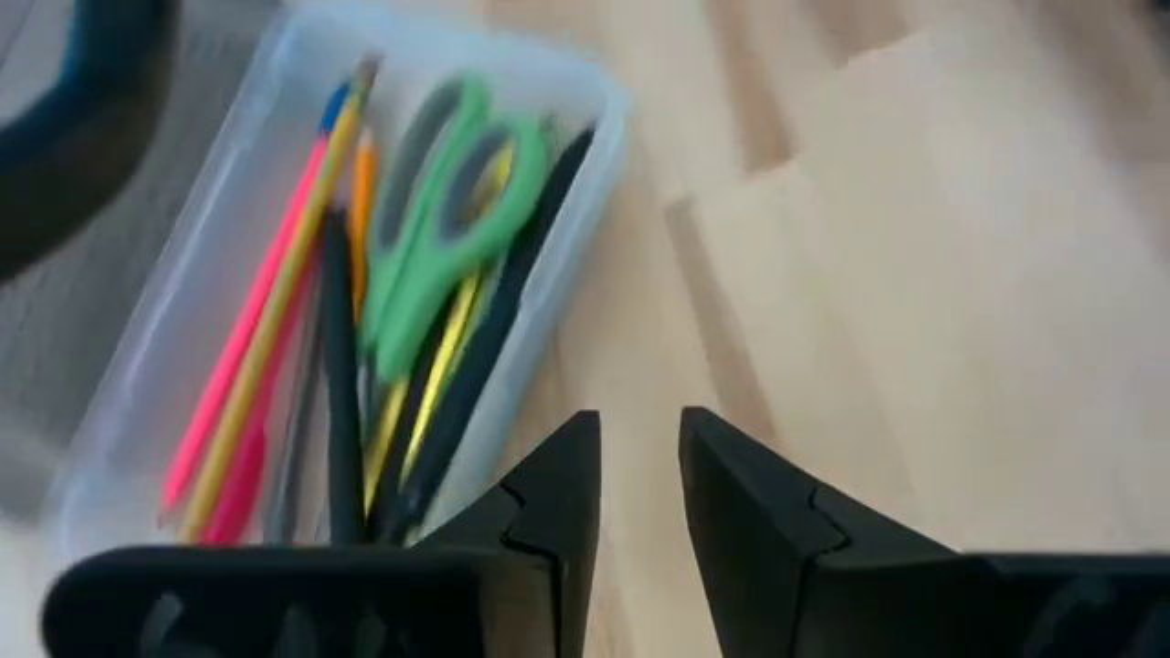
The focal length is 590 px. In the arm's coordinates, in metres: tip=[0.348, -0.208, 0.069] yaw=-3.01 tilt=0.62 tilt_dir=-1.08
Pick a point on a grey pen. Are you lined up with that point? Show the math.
Grey pen: pixel (286, 485)
Where the gripper would land if lowered vertically: (685, 452)
Gap right in the image ≈ -0.145 m
Gap up in the image ≈ -0.010 m
Image right, in the arm's axes = (cos(yaw), sin(yaw)) = (cos(-3.01), sin(-3.01)) = (-0.991, -0.131)
Image up, in the arm's axes = (-sin(yaw), cos(yaw)) = (0.131, -0.991)
Move = gap right × image right + gap up × image up = -0.145 × (-0.991, -0.131) + (-0.010) × (0.131, -0.991) = (0.142, 0.029) m
Target = tip + move = (0.348, -0.208) + (0.142, 0.029) = (0.490, -0.179) m
Distance to move = √(0.142² + 0.029²) = 0.145 m
Lined up (within 0.02 m)? 0.145 ≥ 0.02, so no
